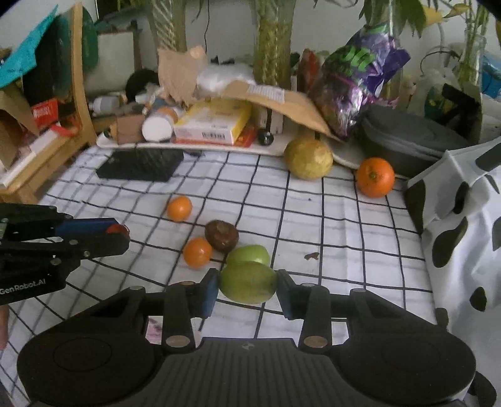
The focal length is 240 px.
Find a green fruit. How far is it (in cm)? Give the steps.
Location: (249, 283)
Opposite edges: (247, 304), (248, 261)
Span in the image = sqrt((248 - 247)**2 + (304 - 261)**2) = 43 px
True span ~ 2.4 cm
Depth = focal length * true span / span in the image = 240 * 2.4 / 43 = 13.4 cm
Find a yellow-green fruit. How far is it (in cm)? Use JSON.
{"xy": [307, 156], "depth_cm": 27.2}
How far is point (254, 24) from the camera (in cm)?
33.4
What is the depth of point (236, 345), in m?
0.058
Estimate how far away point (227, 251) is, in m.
0.227
